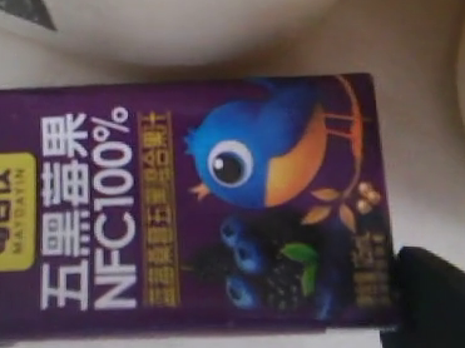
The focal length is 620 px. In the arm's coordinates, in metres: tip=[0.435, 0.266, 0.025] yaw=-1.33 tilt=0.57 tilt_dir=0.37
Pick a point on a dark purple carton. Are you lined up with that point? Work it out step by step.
Dark purple carton: at (157, 212)
Where the gripper would land: (140, 287)
Error right in the picture ≈ 0.003 m
Error up in the picture ≈ 0.014 m
Picture right, in the arm's axes = (cos(yaw), sin(yaw)) = (cos(-1.33), sin(-1.33)) = (0.238, -0.971)
Picture up, in the arm's axes = (-sin(yaw), cos(yaw)) = (0.971, 0.238)
Move = error right × picture right + error up × picture up = 0.003 × (0.238, -0.971) + 0.014 × (0.971, 0.238) = (0.014, 0.000) m
Target = tip + move = (0.435, 0.266) + (0.014, 0.000) = (0.449, 0.266) m
Distance to move = √(0.014² + 0.000²) = 0.014 m
Lined up (within 0.02 m)? 0.014 < 0.02, so yes
